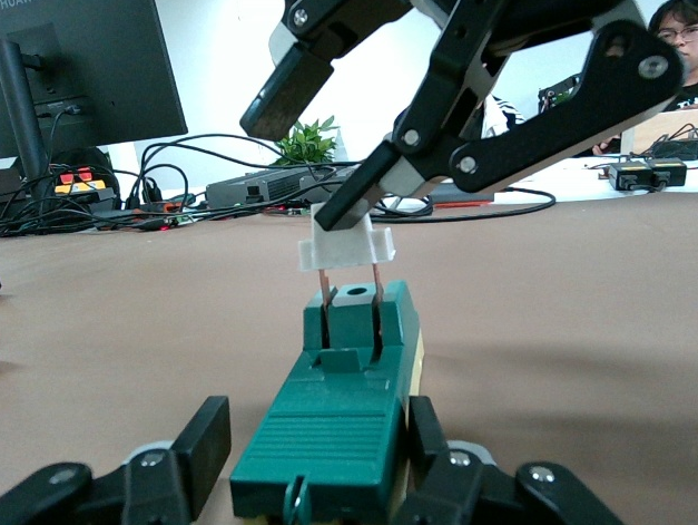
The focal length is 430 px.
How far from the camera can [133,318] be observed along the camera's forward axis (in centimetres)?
32.6

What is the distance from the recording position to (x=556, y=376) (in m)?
0.196

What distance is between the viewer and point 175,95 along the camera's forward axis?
79.7 centimetres

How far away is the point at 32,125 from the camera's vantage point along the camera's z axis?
81.8 centimetres

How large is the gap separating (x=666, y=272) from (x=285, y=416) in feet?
0.960

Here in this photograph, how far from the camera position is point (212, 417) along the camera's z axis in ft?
0.447

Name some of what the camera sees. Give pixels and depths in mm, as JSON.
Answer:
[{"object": "switch", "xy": [338, 418], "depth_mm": 132}, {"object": "white lever", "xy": [343, 246], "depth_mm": 171}]

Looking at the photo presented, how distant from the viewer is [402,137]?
6.21 inches

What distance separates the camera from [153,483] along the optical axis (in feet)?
0.331

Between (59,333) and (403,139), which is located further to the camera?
(59,333)

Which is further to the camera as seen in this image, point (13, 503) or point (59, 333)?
point (59, 333)

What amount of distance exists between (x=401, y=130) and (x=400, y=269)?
0.220 m

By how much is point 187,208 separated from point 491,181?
76.2cm

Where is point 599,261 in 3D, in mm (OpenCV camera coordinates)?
(196, -1, 334)

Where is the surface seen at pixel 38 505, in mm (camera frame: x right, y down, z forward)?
(-68, 53, 94)

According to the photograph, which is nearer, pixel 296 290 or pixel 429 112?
pixel 429 112

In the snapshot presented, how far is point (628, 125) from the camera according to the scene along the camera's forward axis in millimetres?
130

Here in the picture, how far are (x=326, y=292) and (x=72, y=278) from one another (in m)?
0.398
